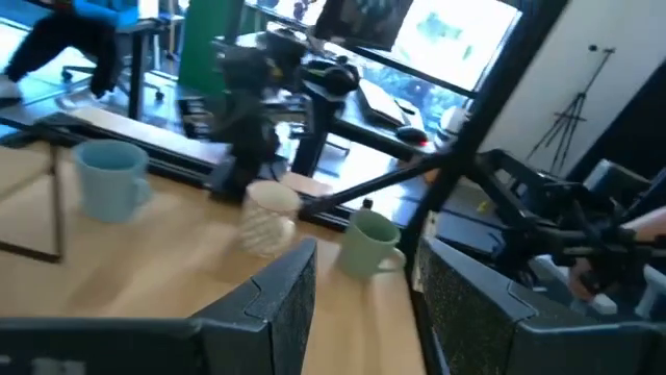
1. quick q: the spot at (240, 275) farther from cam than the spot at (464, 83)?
No
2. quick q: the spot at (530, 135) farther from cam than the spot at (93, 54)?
Yes
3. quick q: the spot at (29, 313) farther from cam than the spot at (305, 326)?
Yes
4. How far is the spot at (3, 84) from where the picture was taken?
Depth: 2.10 m.
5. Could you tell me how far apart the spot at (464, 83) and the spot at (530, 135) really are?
My estimate is 0.86 m.
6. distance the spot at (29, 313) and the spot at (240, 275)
Best guess: 0.24 m.
